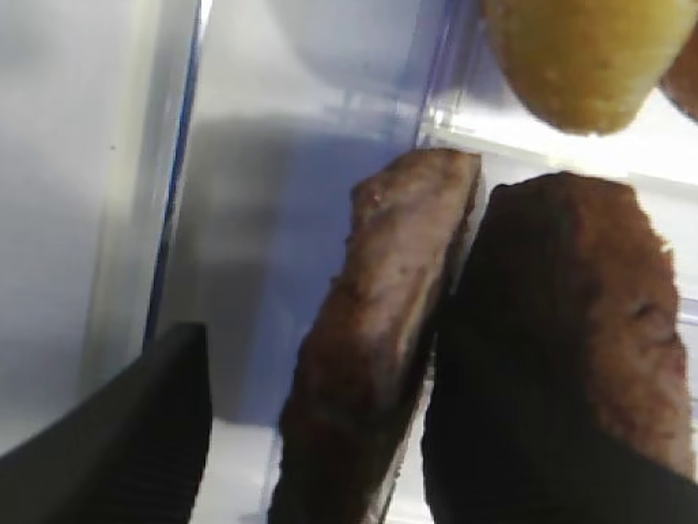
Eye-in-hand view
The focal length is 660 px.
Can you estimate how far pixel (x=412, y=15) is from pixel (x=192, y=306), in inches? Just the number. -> 3.8
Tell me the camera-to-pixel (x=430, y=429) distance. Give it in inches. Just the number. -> 4.9
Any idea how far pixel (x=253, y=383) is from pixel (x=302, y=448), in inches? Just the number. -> 3.9
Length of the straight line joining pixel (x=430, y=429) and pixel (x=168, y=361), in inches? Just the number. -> 2.0
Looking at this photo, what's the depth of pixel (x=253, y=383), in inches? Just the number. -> 7.6
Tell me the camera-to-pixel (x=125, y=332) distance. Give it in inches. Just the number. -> 7.2
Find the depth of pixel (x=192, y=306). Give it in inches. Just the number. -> 7.3
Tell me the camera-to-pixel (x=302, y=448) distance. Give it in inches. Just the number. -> 3.8
